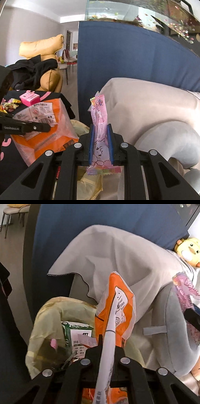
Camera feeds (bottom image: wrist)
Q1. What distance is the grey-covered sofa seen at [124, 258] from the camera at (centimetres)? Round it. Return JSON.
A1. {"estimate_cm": 25}

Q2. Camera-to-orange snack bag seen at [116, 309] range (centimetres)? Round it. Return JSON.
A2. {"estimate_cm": 11}

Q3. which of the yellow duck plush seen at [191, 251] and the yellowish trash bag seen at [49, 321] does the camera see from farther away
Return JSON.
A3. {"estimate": "yellow duck plush"}

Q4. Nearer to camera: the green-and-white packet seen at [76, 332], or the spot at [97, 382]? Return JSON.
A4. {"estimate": "spot at [97, 382]"}

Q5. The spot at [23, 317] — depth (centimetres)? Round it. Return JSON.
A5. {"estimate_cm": 76}

